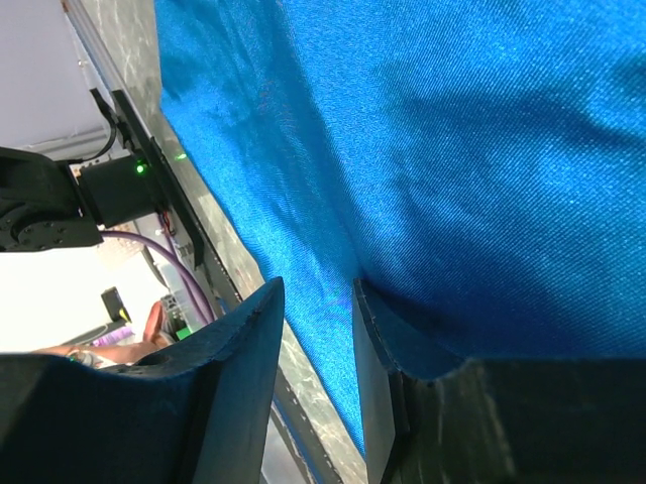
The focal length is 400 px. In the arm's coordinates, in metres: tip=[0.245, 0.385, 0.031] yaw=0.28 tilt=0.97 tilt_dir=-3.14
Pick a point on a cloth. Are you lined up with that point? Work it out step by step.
Cloth: at (442, 151)
Spot straight below the gripper: (339, 278)
Offset right in the picture: about 0.037 m
Offset up in the picture: about 0.066 m
Picture right, in the arm's axes = (cos(yaw), sin(yaw)) = (cos(0.28), sin(0.28)) = (0.961, 0.276)
Picture up, in the arm's axes = (-sin(yaw), cos(yaw)) = (-0.276, 0.961)
Move = offset right * picture right + offset up * picture up = 0.037 * (0.961, 0.276) + 0.066 * (-0.276, 0.961) = (0.017, 0.074) m
New position = tip + move = (0.245, 0.385) + (0.017, 0.074) = (0.262, 0.459) m
Length of the move = sqrt(0.017^2 + 0.074^2) = 0.076 m
Lined up (within 0.02 m)? 0.076 >= 0.02, so no
